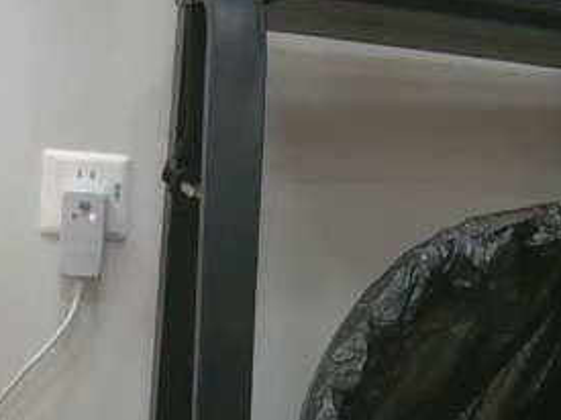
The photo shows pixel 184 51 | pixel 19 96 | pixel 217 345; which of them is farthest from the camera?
pixel 19 96

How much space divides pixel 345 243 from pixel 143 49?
0.977ft

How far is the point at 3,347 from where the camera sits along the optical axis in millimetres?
827

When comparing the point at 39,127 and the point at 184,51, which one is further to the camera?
the point at 39,127

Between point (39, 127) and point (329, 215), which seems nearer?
point (39, 127)

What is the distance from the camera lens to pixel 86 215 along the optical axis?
2.615 ft

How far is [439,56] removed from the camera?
0.894 m

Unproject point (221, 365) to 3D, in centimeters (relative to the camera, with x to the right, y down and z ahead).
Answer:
(-4.3, 11.2, 56.7)

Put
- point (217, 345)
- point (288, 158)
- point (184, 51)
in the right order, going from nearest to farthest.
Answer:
point (217, 345) → point (184, 51) → point (288, 158)

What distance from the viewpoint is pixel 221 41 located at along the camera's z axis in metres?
0.582

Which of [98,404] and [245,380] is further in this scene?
[98,404]

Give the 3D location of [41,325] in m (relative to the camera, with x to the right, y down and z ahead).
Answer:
(-0.253, 0.122, 0.833)

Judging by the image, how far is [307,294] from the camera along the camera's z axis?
899 mm

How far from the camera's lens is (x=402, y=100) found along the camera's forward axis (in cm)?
89.3

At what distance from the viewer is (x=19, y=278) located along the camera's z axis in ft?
2.697

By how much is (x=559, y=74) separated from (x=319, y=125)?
0.935 feet

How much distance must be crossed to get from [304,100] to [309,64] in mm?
37

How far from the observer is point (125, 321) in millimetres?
856

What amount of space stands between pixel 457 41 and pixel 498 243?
20.93 inches

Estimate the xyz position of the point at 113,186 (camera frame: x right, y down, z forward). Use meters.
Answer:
(-0.172, -0.023, 0.826)

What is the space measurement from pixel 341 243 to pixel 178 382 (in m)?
0.265

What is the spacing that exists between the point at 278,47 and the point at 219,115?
0.972ft

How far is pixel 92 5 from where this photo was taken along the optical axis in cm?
80.4
